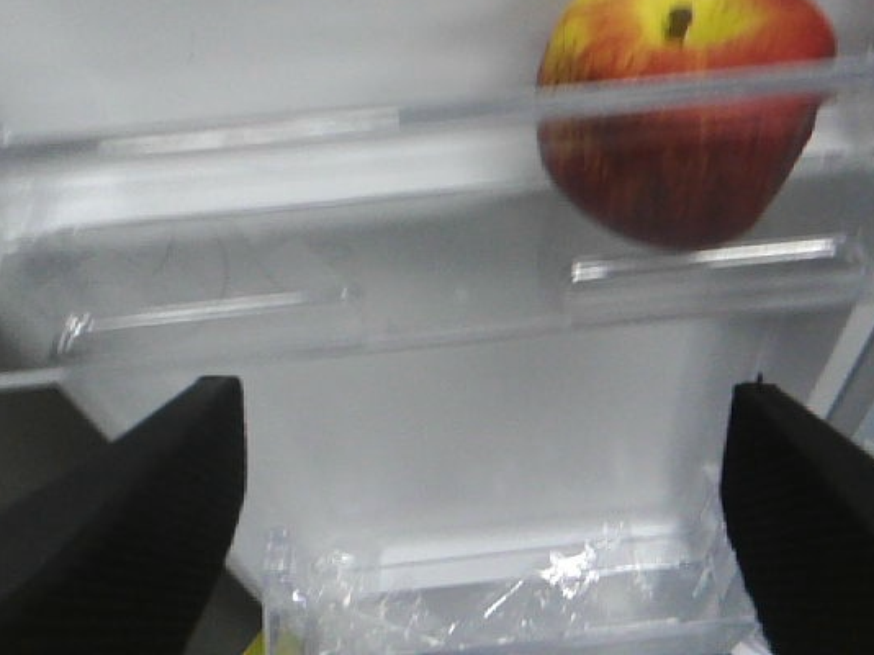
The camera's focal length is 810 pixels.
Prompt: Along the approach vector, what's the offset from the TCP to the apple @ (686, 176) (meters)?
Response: 0.096

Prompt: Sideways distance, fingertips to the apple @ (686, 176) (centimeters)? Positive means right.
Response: 5.1

